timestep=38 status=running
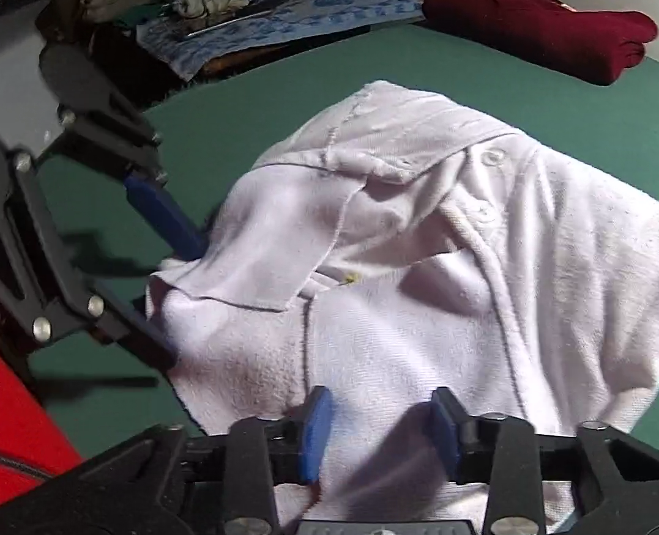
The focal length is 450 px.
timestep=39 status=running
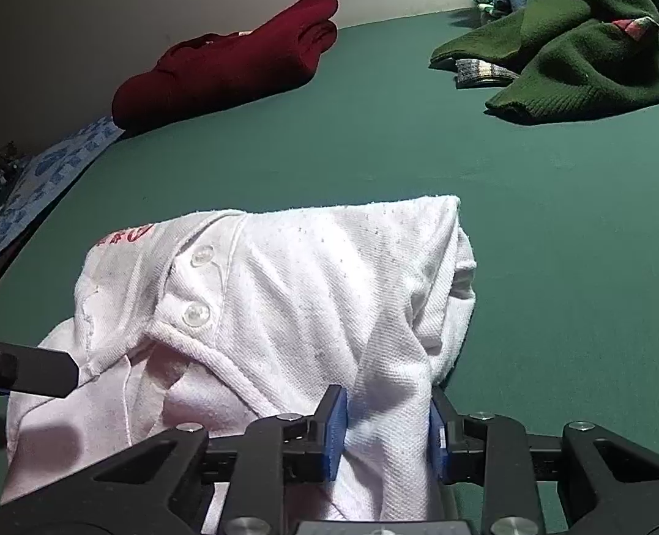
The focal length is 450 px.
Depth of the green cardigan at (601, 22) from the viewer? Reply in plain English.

The depth is 283 millimetres.

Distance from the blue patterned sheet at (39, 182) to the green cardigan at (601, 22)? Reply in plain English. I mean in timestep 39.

About 768 millimetres apart.

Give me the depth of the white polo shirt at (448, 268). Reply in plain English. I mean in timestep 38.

187 millimetres from the camera.

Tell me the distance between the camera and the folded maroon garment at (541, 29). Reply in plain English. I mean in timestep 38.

Close to 434 millimetres.

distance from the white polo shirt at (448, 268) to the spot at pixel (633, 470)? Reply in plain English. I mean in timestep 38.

approx 128 millimetres

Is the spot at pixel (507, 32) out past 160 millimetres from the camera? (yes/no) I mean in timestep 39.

yes

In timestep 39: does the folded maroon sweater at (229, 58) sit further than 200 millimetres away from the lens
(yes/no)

yes

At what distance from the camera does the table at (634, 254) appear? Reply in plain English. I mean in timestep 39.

Close to 183 millimetres.

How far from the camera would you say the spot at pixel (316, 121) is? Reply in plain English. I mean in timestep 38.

It's about 259 millimetres away.

